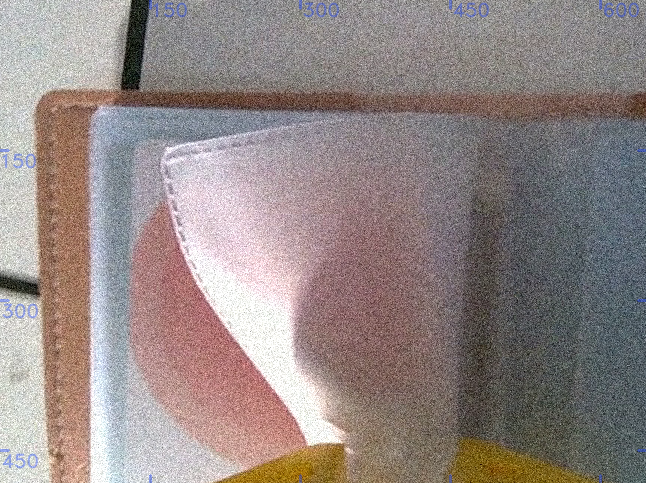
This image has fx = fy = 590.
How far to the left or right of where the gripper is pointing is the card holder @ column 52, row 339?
Left: 68 mm
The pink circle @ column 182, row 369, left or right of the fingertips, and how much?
Left: 40 mm
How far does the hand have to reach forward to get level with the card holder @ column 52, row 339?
Roughly 29 mm
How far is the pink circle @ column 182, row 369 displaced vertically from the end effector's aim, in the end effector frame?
Up: 4 mm
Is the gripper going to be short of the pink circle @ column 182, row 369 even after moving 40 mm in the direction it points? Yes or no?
No
